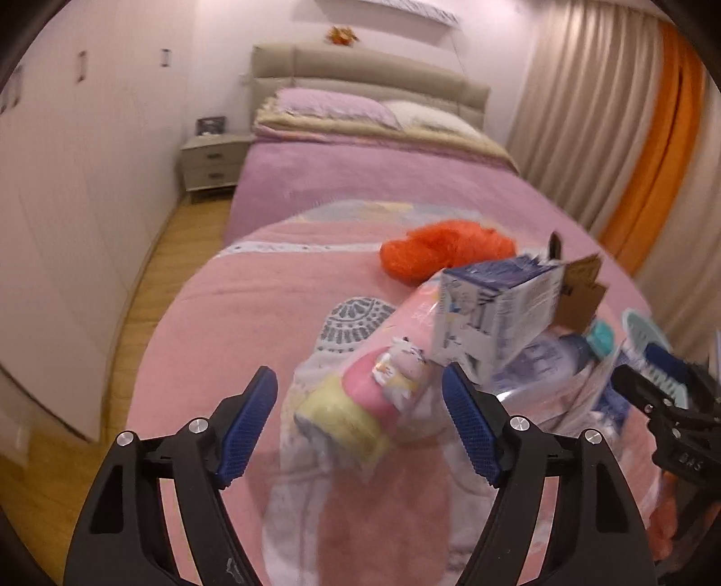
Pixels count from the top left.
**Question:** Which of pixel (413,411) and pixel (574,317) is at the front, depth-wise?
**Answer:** pixel (413,411)

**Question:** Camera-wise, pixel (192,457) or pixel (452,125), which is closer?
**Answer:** pixel (192,457)

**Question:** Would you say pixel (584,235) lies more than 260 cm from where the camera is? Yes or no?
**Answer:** no

